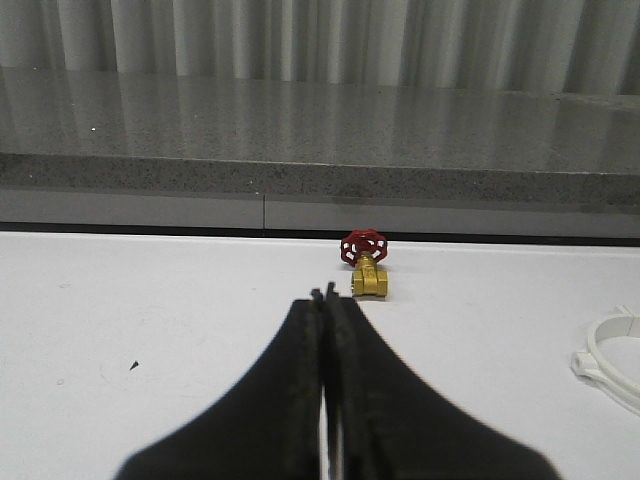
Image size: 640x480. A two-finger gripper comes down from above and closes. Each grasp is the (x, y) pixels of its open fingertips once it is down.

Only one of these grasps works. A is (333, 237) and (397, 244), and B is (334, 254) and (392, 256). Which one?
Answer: B

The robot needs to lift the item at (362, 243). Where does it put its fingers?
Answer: [[348, 266], [382, 267]]

